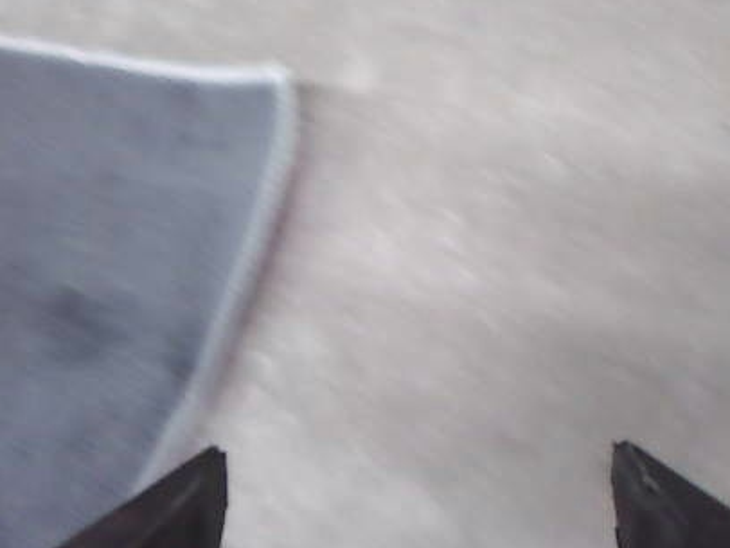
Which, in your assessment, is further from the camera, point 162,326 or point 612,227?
point 162,326

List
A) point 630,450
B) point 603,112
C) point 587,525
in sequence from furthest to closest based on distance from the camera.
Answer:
point 603,112
point 587,525
point 630,450

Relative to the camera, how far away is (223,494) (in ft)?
0.411

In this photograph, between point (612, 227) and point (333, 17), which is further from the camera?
point (333, 17)

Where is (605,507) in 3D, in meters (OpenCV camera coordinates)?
(0.076, 0.074, 0.253)

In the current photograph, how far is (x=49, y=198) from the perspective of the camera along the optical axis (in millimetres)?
360

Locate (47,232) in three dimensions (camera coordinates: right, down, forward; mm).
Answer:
(-133, -17, 353)

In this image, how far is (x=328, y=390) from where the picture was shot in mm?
294

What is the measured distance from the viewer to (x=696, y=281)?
274 millimetres

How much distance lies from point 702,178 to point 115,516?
0.819 ft

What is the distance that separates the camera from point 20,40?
1.327 feet

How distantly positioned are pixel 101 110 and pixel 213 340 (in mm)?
130

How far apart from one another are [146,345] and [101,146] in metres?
0.101

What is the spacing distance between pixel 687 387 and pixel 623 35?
5.76 inches

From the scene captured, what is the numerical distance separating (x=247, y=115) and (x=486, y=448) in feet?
0.578

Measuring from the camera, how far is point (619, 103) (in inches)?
12.20

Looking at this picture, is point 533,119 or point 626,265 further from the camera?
point 533,119

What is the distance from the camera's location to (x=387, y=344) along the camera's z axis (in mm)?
295

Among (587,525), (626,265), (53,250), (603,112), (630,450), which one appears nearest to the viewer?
(630,450)

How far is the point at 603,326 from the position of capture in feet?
0.909

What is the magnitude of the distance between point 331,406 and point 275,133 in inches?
4.80

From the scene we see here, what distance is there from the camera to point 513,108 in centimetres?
32.1

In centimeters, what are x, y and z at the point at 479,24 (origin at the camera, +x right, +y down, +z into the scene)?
(4.8, -10.5, 34.2)
